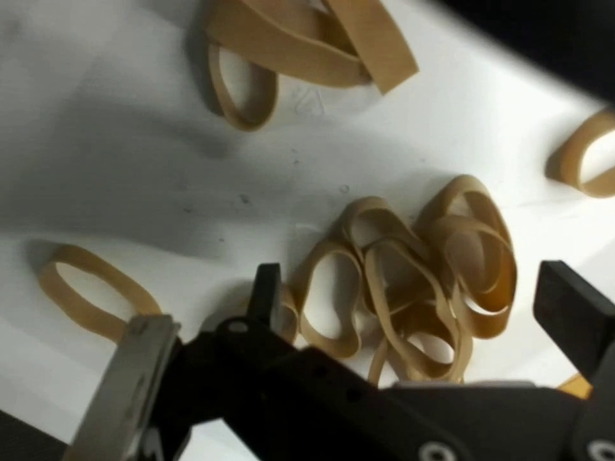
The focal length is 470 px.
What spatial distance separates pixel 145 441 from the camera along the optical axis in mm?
86

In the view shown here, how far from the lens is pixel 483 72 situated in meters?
0.156

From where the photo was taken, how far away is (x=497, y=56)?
0.154 metres

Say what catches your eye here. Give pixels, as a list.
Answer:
- single band (70, 294)

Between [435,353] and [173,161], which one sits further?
[435,353]

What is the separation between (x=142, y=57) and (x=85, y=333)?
119 mm

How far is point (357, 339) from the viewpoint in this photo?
0.202 meters

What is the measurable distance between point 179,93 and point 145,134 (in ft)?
0.064

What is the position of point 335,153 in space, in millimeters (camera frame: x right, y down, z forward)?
(10, -28, 169)

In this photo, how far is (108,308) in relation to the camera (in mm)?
197

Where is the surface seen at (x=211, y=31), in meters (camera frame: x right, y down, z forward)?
(-0.027, -0.055, 0.131)

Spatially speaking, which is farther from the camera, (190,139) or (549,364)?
(549,364)

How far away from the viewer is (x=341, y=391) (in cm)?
8.5

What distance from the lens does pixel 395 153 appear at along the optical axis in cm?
16.9

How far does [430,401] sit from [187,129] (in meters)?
0.122

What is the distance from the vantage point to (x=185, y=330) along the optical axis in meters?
0.204

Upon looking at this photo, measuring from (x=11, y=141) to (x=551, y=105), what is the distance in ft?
0.616
